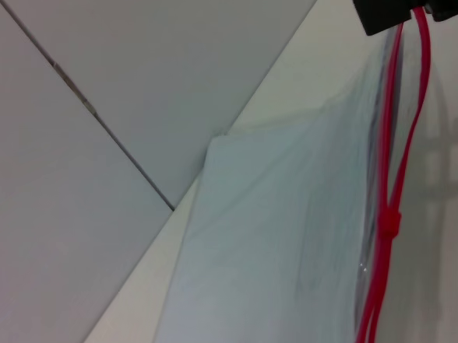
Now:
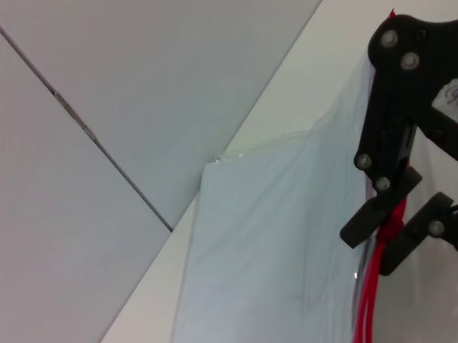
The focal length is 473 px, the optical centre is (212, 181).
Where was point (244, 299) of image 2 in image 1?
[247, 276]
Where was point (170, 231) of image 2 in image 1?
[172, 210]
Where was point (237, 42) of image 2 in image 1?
[244, 14]
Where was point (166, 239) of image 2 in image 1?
[167, 218]
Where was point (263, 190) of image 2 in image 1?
[269, 166]
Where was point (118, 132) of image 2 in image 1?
[119, 106]
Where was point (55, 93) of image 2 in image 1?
[54, 64]
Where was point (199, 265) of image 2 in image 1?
[203, 242]
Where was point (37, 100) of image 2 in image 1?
[35, 71]
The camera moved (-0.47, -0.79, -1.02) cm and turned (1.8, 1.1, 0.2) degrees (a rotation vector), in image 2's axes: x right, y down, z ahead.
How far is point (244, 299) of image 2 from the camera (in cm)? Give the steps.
Same point in image 1: (247, 276)
Lens distortion: small
With the camera's turn undone = (247, 276) rotated by (-1.8, -1.1, -0.2) degrees = (238, 291)
Disparity in y = 291 - 299 = -8 px, too small to triangulate
Depth by eye ~ 35.8 cm
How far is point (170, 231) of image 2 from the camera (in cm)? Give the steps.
Same point in image 1: (172, 210)
Lens distortion: small
With the camera's turn undone = (172, 210) rotated by (-1.8, -1.1, -0.2) degrees = (163, 225)
Disparity in x = 163 - 170 = -7 px, too small to triangulate
Depth by eye ~ 46.7 cm
